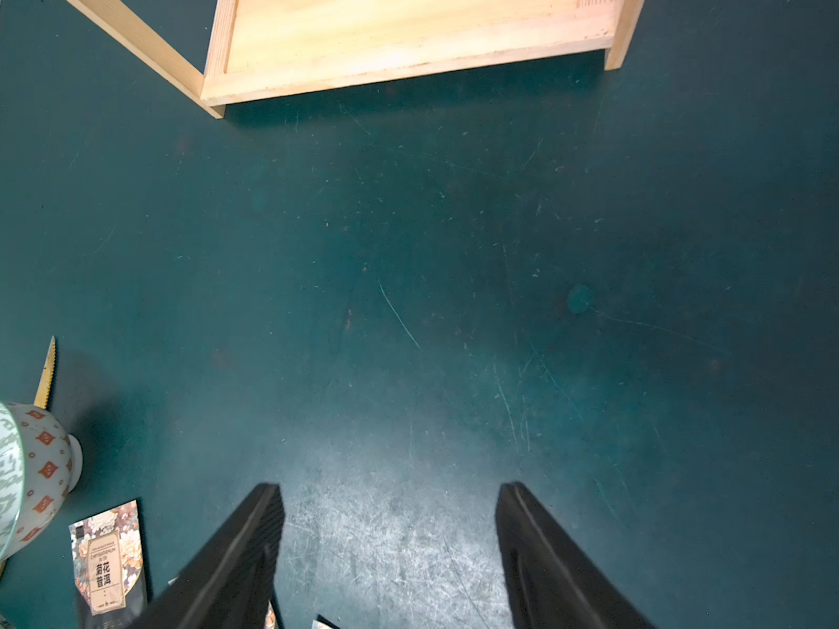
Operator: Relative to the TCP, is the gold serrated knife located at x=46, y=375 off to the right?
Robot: No.
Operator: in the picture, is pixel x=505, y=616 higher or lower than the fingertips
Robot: Lower.
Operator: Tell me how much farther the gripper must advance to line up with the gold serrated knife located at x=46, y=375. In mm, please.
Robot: Roughly 211 millimetres.
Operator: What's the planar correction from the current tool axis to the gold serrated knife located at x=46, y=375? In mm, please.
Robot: 325 millimetres left and 119 millimetres down.
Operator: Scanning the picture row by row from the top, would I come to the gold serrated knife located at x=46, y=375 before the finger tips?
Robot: Yes.
